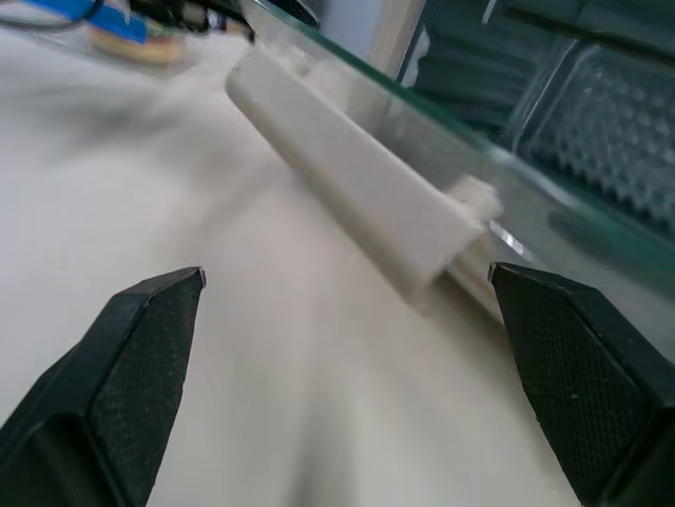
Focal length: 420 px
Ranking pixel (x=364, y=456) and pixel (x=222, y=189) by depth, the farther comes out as pixel (x=222, y=189).
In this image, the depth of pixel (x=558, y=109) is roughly 37.6 cm.
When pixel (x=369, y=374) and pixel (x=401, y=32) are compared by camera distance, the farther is pixel (x=401, y=32).
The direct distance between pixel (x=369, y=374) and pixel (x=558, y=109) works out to 32.5 cm.
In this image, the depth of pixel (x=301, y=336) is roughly 19.6 cm.
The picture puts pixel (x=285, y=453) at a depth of 15.0 cm.
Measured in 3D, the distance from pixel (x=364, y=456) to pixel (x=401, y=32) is 26.8 cm.
